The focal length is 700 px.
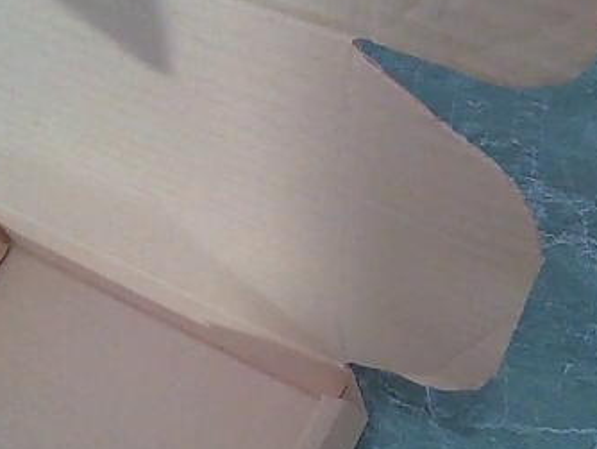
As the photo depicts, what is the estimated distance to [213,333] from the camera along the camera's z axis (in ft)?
0.746

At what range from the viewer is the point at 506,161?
0.780 feet

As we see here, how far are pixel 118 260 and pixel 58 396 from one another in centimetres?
5.8

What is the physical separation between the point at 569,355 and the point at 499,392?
2.5cm

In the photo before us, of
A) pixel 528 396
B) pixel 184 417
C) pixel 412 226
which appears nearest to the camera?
pixel 412 226

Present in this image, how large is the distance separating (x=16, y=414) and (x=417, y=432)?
0.442 feet

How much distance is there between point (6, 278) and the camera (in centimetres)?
26.3

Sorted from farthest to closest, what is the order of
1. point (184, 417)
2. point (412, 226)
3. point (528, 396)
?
point (184, 417)
point (528, 396)
point (412, 226)

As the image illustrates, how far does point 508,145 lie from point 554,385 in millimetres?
84

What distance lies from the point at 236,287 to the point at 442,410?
0.254 feet

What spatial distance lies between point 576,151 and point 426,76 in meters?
0.061

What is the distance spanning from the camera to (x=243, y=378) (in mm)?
229

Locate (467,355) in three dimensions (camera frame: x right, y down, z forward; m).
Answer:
(0.037, 0.029, 0.150)

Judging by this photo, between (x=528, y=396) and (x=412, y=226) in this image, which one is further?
(x=528, y=396)

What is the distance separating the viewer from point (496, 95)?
248 millimetres

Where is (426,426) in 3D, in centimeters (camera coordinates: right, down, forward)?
(4.0, 6.2, 21.1)

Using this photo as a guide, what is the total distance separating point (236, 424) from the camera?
0.223 metres

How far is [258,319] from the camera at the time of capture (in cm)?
19.8

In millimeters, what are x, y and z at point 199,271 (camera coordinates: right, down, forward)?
(-27, 13, 192)

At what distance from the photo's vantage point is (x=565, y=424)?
20.2 centimetres

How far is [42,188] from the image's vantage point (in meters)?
0.206

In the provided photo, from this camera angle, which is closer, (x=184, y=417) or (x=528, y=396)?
(x=528, y=396)
